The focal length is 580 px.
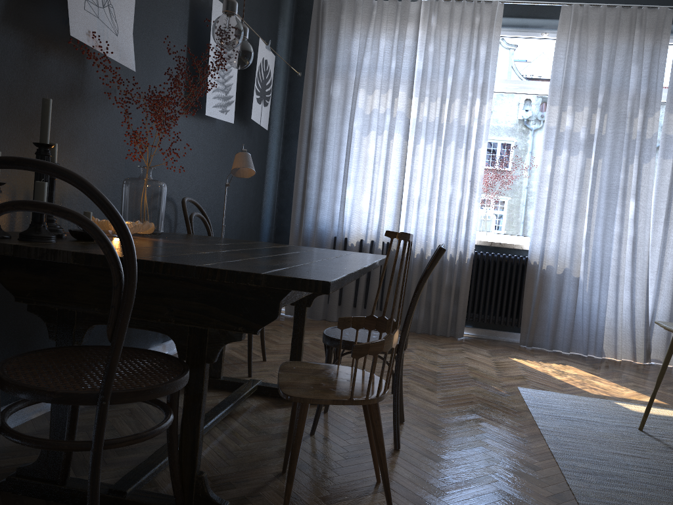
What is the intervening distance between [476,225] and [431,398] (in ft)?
7.20

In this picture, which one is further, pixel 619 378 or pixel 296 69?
pixel 296 69

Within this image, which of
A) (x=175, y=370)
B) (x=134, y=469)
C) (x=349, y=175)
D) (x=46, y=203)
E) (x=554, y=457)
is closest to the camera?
(x=46, y=203)

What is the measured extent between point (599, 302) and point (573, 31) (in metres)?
2.16

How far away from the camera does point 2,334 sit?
2071 mm

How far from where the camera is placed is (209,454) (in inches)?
81.1

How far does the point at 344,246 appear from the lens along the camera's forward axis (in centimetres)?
508

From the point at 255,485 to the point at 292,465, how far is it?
268 millimetres

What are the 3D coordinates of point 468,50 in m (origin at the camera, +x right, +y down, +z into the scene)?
(1.08, -1.74, 4.78)

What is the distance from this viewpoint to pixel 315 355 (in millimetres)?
3751

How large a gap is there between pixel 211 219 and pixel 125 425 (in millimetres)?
1844

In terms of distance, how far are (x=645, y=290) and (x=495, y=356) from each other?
54.3 inches

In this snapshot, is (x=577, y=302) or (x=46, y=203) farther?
(x=577, y=302)

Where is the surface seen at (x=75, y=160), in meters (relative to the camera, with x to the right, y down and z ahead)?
(-1.06, -0.41, 2.37)

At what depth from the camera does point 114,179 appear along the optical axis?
2.67 m

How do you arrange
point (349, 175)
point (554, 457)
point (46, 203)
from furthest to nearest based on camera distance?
point (349, 175) → point (554, 457) → point (46, 203)

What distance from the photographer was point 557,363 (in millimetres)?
4286

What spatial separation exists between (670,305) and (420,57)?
284 centimetres

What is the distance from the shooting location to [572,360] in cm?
447

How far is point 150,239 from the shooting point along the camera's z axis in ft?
7.23

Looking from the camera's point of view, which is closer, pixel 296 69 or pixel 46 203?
pixel 46 203

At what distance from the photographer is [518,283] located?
4837mm

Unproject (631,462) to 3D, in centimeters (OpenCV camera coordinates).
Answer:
(121, 82, 239)
